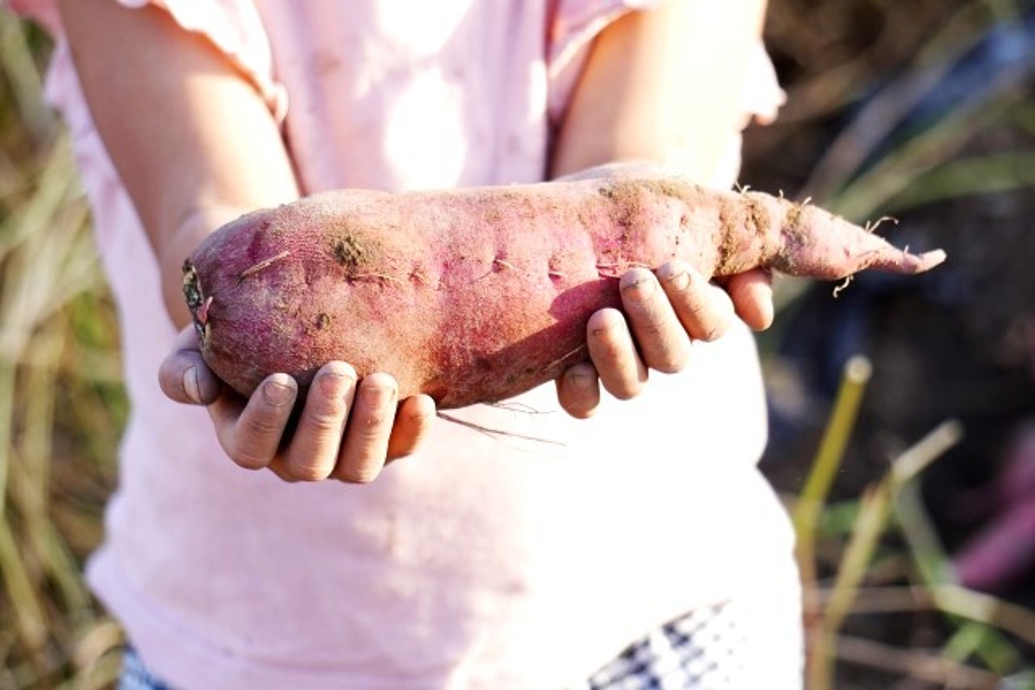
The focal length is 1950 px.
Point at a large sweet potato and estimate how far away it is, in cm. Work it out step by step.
Position in the image: (482, 273)
Edge pixels: (191, 306), (942, 254)
Size in the image = sqrt((942 - 191)^2 + (306 - 254)^2) = 753 px
Physical size: about 24.5 cm
Depth = focal length * physical size / size in the image = 1950 * 24.5 / 753 = 63.4 cm
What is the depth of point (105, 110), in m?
0.682
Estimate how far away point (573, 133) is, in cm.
70.2
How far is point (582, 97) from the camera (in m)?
0.702
